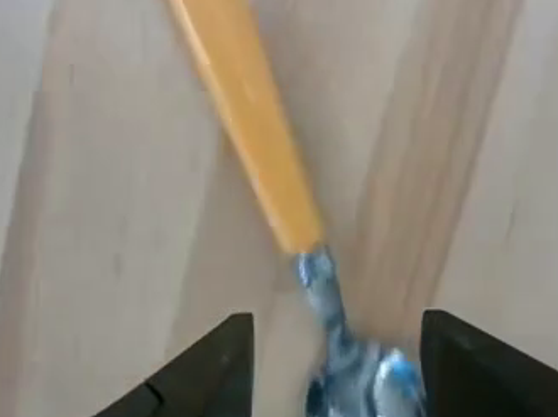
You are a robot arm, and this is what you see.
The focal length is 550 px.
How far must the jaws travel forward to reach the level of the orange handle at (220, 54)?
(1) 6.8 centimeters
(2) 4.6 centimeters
2
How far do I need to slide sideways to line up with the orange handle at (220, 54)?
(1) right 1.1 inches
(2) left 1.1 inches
2
